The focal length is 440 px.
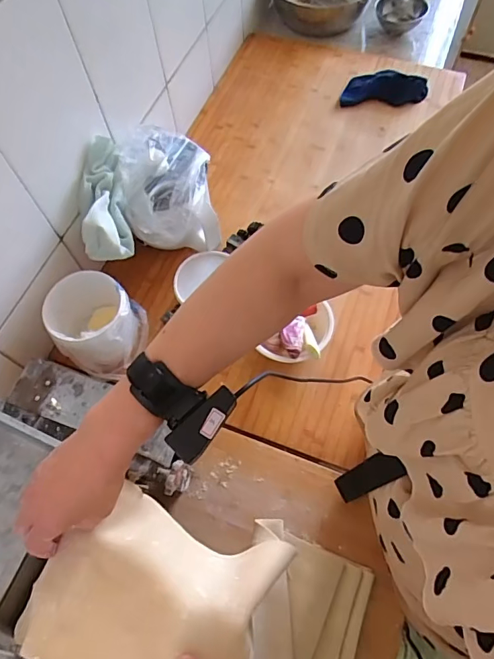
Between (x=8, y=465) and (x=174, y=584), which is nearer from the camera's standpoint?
(x=174, y=584)

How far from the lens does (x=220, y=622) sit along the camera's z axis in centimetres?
38.3

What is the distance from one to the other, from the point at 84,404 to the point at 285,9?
120.8 cm

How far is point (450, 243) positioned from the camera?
26.0 centimetres

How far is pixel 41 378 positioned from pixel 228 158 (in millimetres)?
703

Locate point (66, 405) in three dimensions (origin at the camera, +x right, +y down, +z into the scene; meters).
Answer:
(-0.192, 0.081, 0.471)

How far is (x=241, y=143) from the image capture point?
1.018 metres

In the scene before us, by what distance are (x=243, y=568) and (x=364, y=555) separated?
0.267 meters

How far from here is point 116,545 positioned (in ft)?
1.351

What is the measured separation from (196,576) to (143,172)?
23.71 inches

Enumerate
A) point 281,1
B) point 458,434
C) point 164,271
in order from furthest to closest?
point 281,1 → point 164,271 → point 458,434

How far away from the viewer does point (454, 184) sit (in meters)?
0.234

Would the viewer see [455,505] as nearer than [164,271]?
Yes

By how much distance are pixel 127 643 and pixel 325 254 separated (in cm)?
35.8

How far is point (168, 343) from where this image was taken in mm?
368

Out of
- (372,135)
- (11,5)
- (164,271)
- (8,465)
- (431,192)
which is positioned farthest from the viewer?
(372,135)

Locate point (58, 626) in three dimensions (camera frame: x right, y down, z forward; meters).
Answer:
(-0.164, 0.259, 0.386)

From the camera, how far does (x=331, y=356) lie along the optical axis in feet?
2.554

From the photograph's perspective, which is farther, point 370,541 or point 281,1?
point 281,1

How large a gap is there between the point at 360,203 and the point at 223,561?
36.6 centimetres

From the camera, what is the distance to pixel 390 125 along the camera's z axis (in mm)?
1050

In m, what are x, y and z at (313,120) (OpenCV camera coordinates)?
(0.155, -0.489, 1.035)

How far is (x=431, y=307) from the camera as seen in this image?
29.5cm
